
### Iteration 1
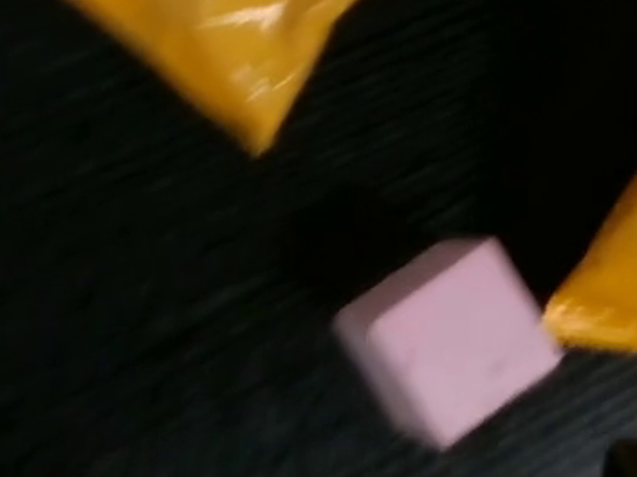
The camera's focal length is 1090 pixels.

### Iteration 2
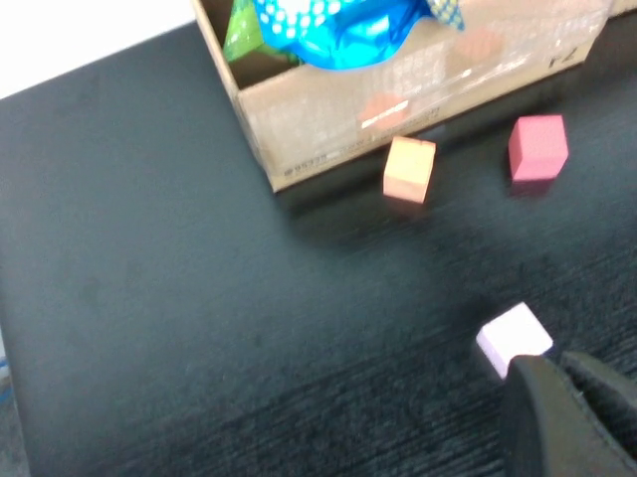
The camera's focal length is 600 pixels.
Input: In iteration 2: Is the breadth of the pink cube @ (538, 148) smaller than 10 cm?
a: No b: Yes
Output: b
